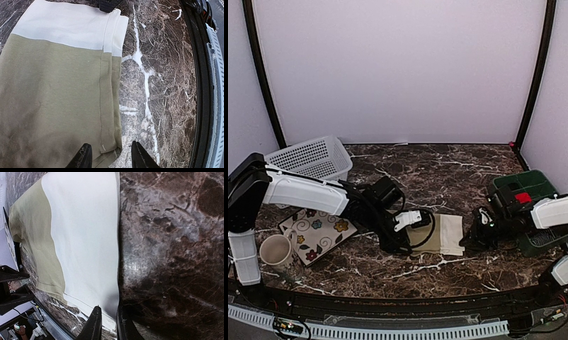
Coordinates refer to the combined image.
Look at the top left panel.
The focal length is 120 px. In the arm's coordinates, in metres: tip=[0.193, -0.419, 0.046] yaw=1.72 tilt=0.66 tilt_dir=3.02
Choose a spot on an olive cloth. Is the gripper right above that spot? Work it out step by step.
Olive cloth: pixel (56, 105)
Spot straight below the gripper: (106, 139)
Error right in the image ~ -0.055 m
Error up in the image ~ 0.038 m
Image right, in the arm's axes = (cos(yaw), sin(yaw)) = (cos(1.72), sin(1.72)) = (-0.149, 0.989)
Image up, in the arm's axes = (-sin(yaw), cos(yaw)) = (-0.989, -0.149)
Move = error right * image right + error up * image up = -0.055 * (-0.149, 0.989) + 0.038 * (-0.989, -0.149) = (-0.029, -0.060) m
Target = tip + move = (0.193, -0.419) + (-0.029, -0.060) = (0.164, -0.479) m
Length of the move = sqrt((-0.029)**2 + (-0.060)**2) = 0.067 m
Lined up (within 0.02 m)? 0.067 >= 0.02, so no
